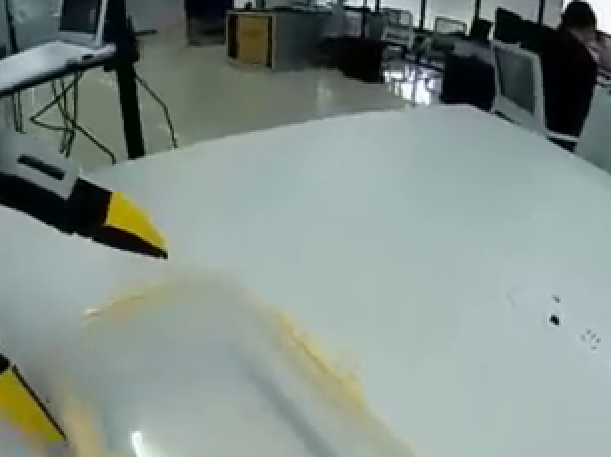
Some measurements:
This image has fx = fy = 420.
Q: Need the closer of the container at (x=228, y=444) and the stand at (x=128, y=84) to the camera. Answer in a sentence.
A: It looks like the container is nearer.
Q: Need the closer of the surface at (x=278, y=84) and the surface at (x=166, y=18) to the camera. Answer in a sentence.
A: It looks like the surface at (x=278, y=84) is nearer.
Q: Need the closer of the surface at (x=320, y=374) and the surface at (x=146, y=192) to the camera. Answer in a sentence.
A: It looks like the surface at (x=320, y=374) is nearer.
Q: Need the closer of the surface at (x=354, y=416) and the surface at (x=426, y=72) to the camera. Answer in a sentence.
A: It looks like the surface at (x=354, y=416) is nearer.
